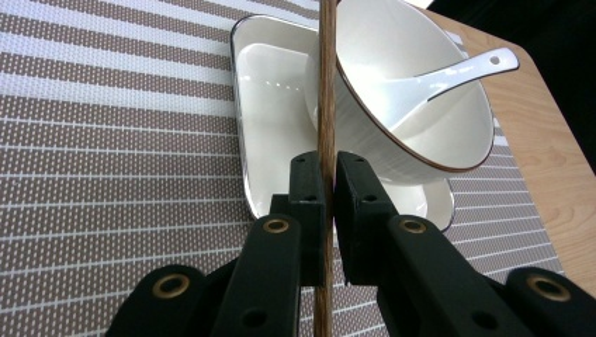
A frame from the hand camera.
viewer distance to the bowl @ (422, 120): 8.1in
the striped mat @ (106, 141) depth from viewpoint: 5.6in
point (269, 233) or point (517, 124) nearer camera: point (269, 233)
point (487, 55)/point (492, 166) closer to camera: point (487, 55)
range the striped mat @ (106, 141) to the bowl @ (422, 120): 7.4in
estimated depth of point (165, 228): 5.5in
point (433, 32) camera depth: 7.7in
